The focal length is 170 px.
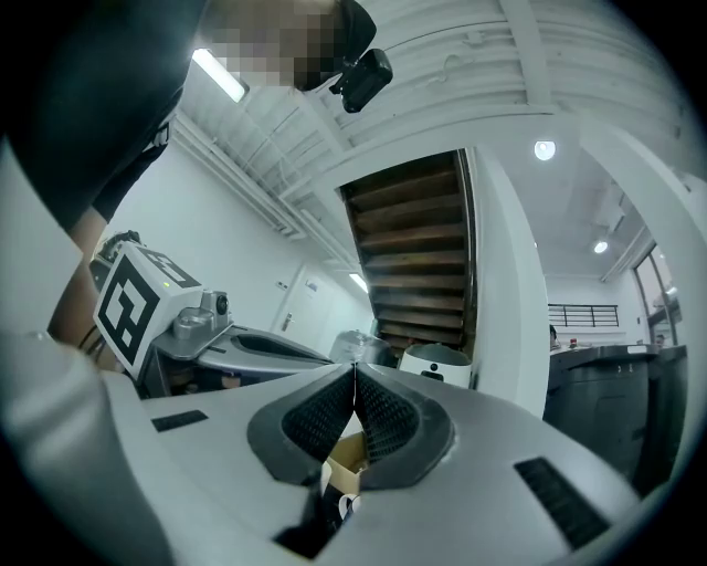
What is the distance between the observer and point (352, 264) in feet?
9.383

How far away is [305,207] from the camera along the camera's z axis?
2161mm

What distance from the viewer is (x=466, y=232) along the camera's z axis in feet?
4.194

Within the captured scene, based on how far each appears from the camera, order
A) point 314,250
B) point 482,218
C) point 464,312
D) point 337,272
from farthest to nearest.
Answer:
1. point 337,272
2. point 314,250
3. point 464,312
4. point 482,218

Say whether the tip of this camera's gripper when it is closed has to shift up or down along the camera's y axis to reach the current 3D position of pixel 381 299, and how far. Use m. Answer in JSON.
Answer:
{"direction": "down", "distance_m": 0.156}

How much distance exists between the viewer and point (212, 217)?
5.626ft

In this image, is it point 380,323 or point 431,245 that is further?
point 380,323

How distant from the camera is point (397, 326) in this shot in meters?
2.264

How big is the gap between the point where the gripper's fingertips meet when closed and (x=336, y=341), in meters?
1.568

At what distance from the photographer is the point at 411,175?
134.5 cm

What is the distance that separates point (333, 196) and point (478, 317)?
83.86 inches

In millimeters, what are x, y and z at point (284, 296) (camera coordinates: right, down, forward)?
(-1133, 219, 2565)

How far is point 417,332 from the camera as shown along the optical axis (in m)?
2.088

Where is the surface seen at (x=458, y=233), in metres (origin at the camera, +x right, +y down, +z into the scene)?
(0.936, -0.445, 1.328)

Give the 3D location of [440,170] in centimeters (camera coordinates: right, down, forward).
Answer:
(73.2, -96.5, 118.3)

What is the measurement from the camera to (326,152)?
4.722ft

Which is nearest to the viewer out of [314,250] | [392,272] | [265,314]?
[392,272]

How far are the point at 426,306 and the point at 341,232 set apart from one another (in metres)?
1.577

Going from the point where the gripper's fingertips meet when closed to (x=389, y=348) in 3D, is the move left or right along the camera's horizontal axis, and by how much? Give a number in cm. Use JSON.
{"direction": "right", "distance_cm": 34.5}

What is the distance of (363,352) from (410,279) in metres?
0.964

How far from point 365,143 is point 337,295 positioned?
108.35 inches

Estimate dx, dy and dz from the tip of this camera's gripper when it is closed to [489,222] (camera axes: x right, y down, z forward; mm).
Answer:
(889, -448, 775)

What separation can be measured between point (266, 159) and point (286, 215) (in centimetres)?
75.9

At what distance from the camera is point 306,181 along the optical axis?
5.016ft

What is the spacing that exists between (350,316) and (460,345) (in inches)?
95.41

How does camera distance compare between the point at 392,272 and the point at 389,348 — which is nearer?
the point at 389,348

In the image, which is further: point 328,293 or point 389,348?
point 328,293
